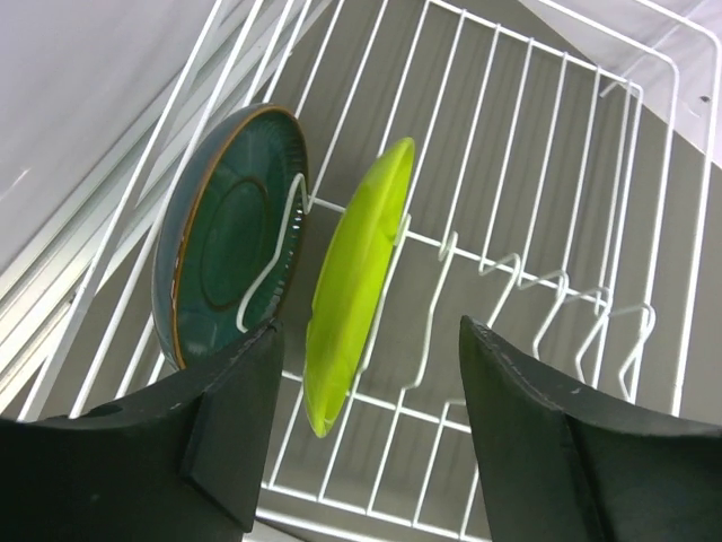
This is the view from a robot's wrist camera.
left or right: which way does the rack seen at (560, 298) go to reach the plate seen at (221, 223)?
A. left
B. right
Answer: A. left
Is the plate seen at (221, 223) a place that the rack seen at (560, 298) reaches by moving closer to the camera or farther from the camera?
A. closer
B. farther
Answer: A. closer
